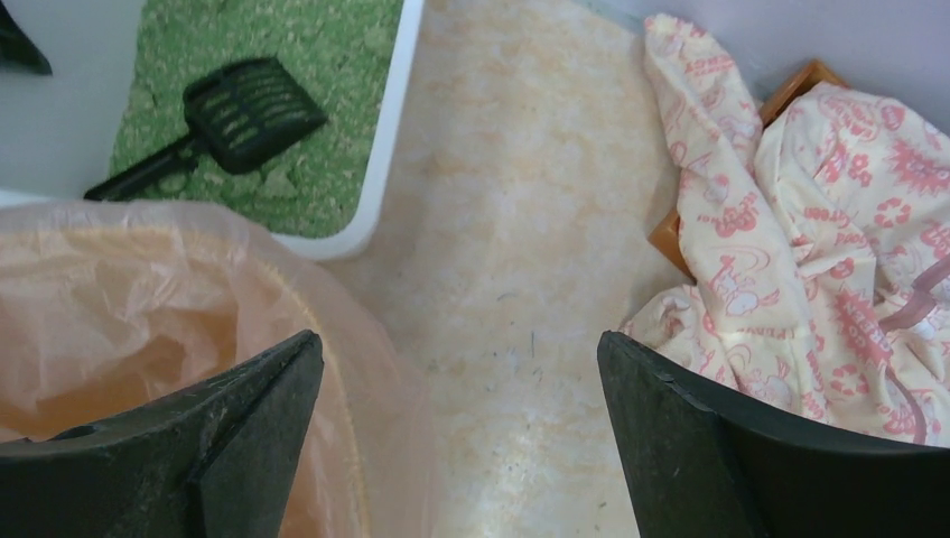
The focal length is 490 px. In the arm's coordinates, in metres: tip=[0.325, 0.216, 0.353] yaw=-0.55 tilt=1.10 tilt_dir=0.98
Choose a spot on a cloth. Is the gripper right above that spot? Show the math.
Cloth: at (806, 322)
Where the gripper would land: (438, 371)
Gap right in the image ≈ 0.298 m
Gap up in the image ≈ 0.038 m
Image right, in the arm's axes = (cos(yaw), sin(yaw)) = (cos(-0.55), sin(-0.55)) = (0.853, -0.523)
Image up, in the arm's axes = (-sin(yaw), cos(yaw)) = (0.523, 0.853)
Move = gap right × image right + gap up × image up = 0.298 × (0.853, -0.523) + 0.038 × (0.523, 0.853) = (0.274, -0.123) m
Goal = tip + move = (0.325, 0.216) + (0.274, -0.123) = (0.599, 0.093) m
Distance to move = √(0.274² + (-0.123)²) = 0.300 m
Lined up (within 0.02 m)? 0.300 ≥ 0.02, so no
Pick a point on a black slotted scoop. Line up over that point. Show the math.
Black slotted scoop: at (252, 112)
Where the gripper would land: (438, 371)
Gap right in the image ≈ -0.182 m
Gap up in the image ≈ 0.234 m
Image right, in the arm's axes = (cos(yaw), sin(yaw)) = (cos(-0.55), sin(-0.55)) = (0.853, -0.523)
Image up, in the arm's axes = (-sin(yaw), cos(yaw)) = (0.523, 0.853)
Move = gap right × image right + gap up × image up = -0.182 × (0.853, -0.523) + 0.234 × (0.523, 0.853) = (-0.033, 0.295) m
Goal = tip + move = (0.325, 0.216) + (-0.033, 0.295) = (0.292, 0.511) m
Distance to move = √((-0.033)² + 0.295²) = 0.297 m
Lined up already (within 0.02 m)? 0.297 ≥ 0.02, so no
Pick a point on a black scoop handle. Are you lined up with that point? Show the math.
Black scoop handle: at (173, 159)
Where the gripper would land: (438, 371)
Gap right in the image ≈ -0.257 m
Gap up in the image ≈ 0.192 m
Image right, in the arm's axes = (cos(yaw), sin(yaw)) = (cos(-0.55), sin(-0.55)) = (0.853, -0.523)
Image up, in the arm's axes = (-sin(yaw), cos(yaw)) = (0.523, 0.853)
Move = gap right × image right + gap up × image up = -0.257 × (0.853, -0.523) + 0.192 × (0.523, 0.853) = (-0.119, 0.298) m
Goal = tip + move = (0.325, 0.216) + (-0.119, 0.298) = (0.206, 0.514) m
Distance to move = √((-0.119)² + 0.298²) = 0.321 m
Lined up (within 0.02 m)? 0.321 ≥ 0.02, so no
